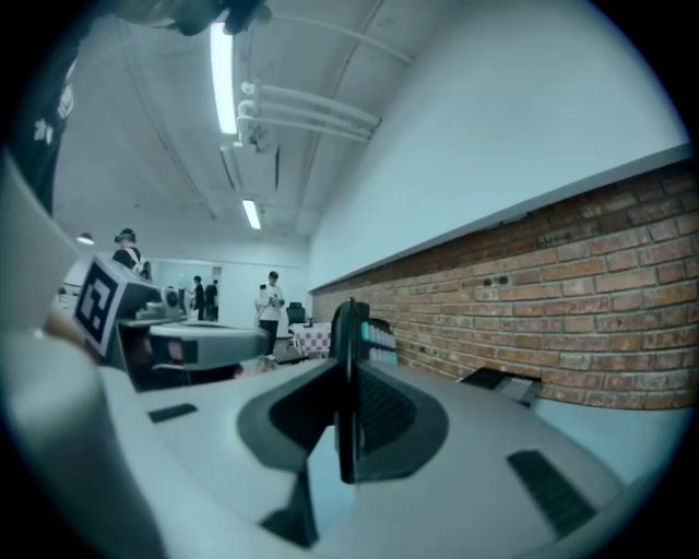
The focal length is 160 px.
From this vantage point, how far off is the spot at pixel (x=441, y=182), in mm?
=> ~632 mm
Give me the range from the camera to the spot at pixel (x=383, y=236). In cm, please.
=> ~108.0 cm
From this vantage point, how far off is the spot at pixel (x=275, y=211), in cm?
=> ~348.0 cm
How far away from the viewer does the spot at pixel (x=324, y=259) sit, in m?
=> ~2.661 m
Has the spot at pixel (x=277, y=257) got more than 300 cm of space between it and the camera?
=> yes
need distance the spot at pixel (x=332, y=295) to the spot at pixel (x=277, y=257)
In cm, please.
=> ~256.7 cm
